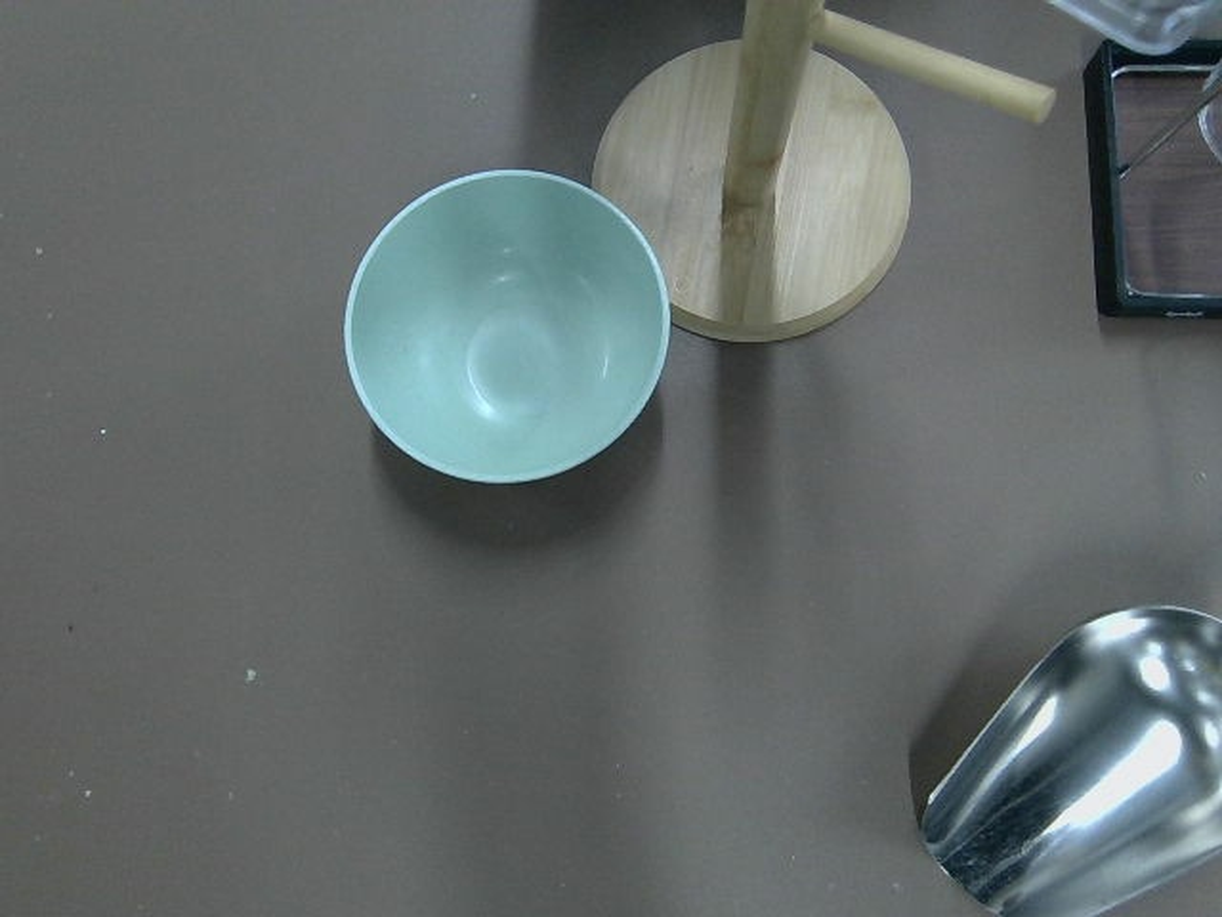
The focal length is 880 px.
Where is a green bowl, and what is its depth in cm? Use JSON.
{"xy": [506, 323], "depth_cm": 41.1}
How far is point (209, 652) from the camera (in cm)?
40.1
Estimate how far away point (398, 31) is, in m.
0.45
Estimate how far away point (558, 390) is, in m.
0.40
